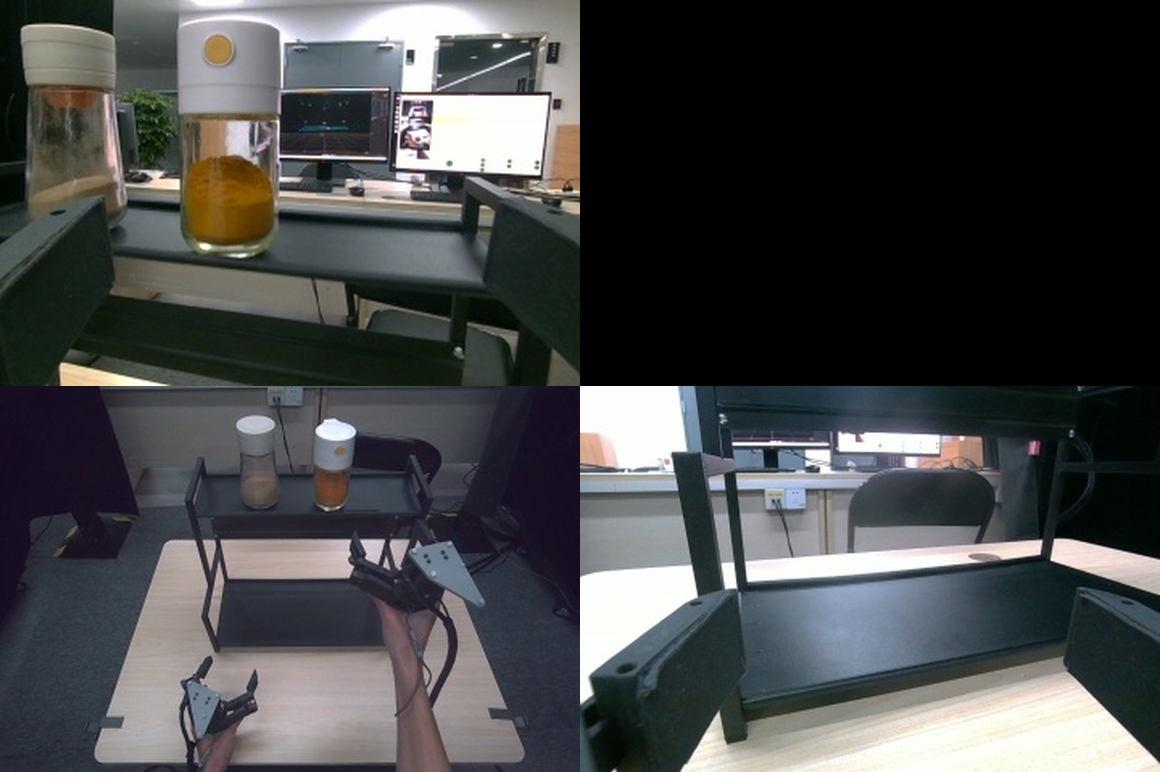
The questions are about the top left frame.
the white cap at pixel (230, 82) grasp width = 0.060 m
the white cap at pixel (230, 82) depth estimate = 0.214 m
